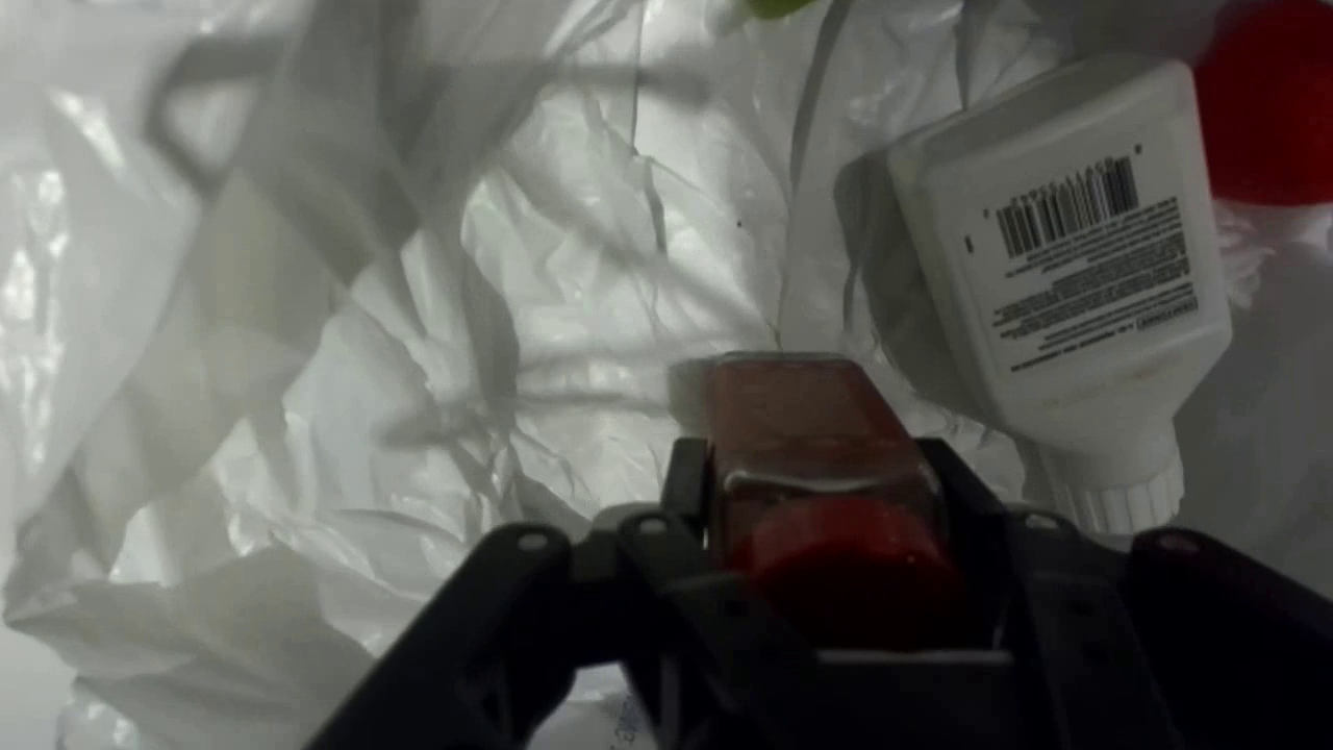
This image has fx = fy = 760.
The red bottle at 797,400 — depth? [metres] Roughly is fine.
0.17
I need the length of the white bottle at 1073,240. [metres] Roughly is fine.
0.09
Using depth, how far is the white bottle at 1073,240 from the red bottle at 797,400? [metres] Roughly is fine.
0.07
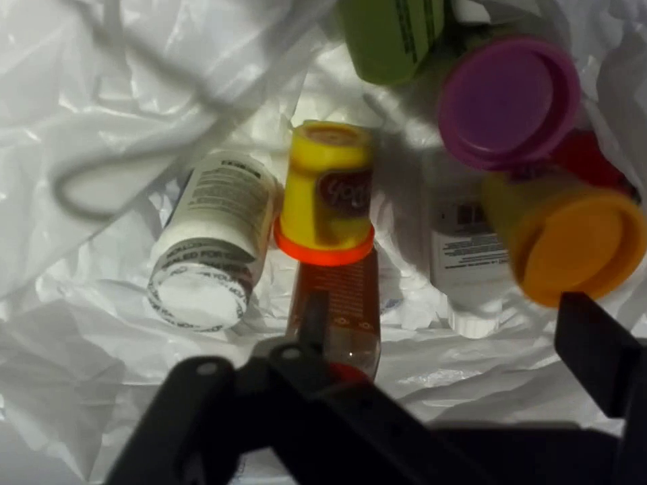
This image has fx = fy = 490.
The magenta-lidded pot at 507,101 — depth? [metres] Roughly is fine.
0.19
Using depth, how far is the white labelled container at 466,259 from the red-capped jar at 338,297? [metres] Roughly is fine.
0.07
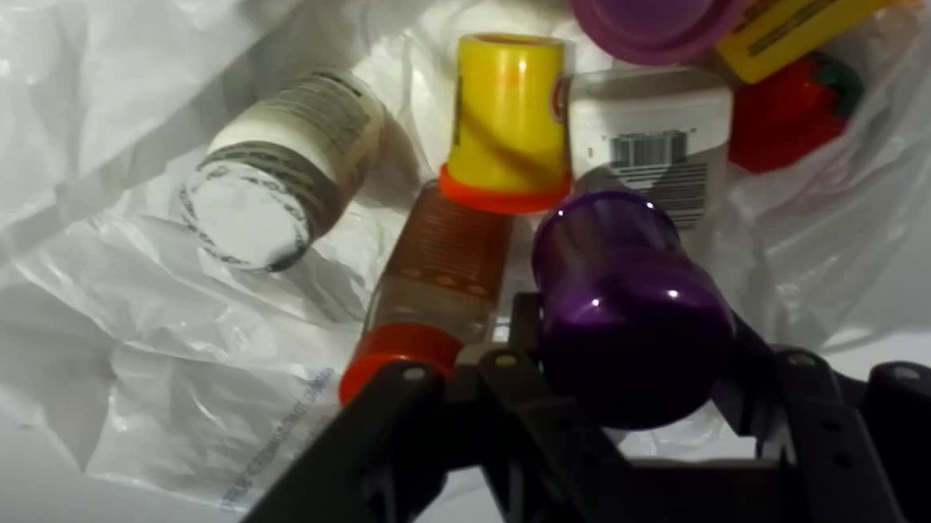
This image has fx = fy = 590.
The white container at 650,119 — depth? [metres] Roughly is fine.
0.20
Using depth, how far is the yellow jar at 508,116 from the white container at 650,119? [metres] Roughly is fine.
0.05
